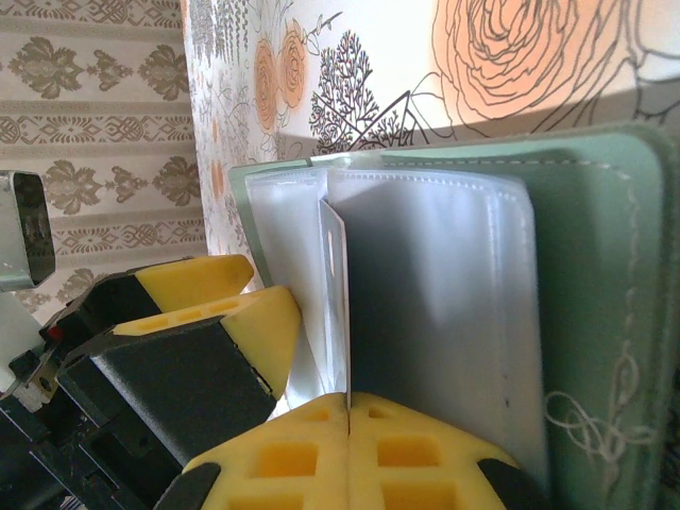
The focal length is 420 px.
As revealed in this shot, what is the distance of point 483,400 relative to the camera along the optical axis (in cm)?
7.1

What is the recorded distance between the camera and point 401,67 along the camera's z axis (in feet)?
0.290

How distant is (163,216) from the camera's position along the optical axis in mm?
580

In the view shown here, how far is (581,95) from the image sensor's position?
0.052 meters

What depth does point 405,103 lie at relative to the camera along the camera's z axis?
0.088m

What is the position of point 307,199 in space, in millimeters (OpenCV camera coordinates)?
(-11, -17, 126)

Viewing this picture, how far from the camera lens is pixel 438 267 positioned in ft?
0.249

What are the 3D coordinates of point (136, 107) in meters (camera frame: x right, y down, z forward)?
(-0.270, -0.192, 0.538)

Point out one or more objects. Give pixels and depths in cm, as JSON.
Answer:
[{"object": "card holder", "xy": [595, 266], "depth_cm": 5.1}]

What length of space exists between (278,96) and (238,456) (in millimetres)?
144

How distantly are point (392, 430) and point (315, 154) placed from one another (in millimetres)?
96

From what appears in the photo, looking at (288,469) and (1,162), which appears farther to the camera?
(1,162)

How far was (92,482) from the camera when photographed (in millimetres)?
137

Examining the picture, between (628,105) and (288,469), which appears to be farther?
(288,469)

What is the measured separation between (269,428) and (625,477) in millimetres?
54

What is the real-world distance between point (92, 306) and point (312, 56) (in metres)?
0.156

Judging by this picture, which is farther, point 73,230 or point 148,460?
point 73,230

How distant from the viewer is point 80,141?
52.1 centimetres
